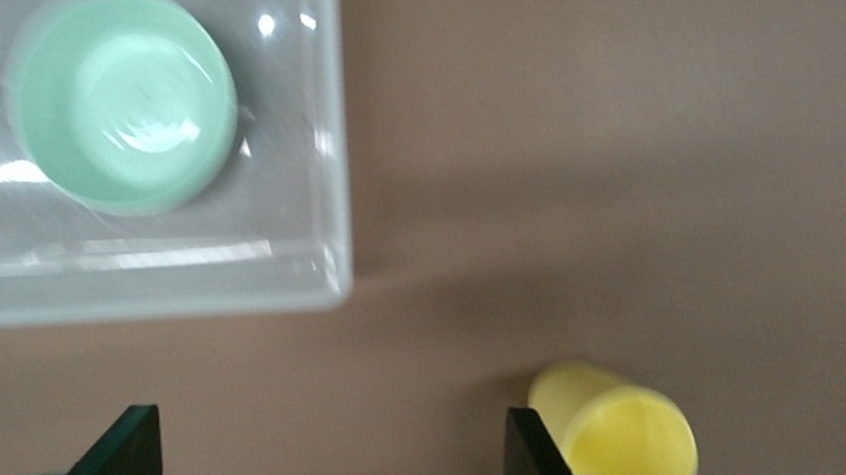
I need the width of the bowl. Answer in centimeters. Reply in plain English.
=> Measured across, the bowl comes to 14.7 centimetres.
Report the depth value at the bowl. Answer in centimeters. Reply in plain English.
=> The estimated depth of the bowl from the camera is 36.1 centimetres.
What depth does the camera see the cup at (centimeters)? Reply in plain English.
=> The distance from the camera to the cup is 36.7 centimetres.
